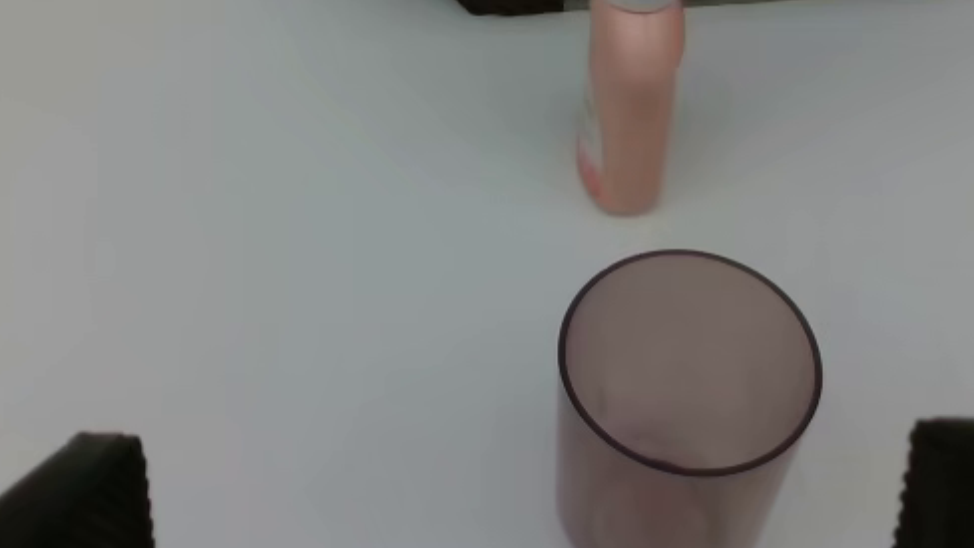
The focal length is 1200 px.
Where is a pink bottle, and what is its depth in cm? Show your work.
Pixel: (636, 4)
Edge pixels: (591, 61), (678, 68)
Apparent size = √((678 − 591)² + (68 − 61)²) = 87 px
Physical size ≈ 3.1 cm
Distance from the camera = focal length × physical size ÷ apparent size = 1200 × 3.1 ÷ 87 = 42.8 cm
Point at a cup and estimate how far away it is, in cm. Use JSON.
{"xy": [690, 361], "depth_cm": 37.0}
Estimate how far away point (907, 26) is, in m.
0.54
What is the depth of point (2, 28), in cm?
53.7
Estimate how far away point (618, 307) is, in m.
0.35
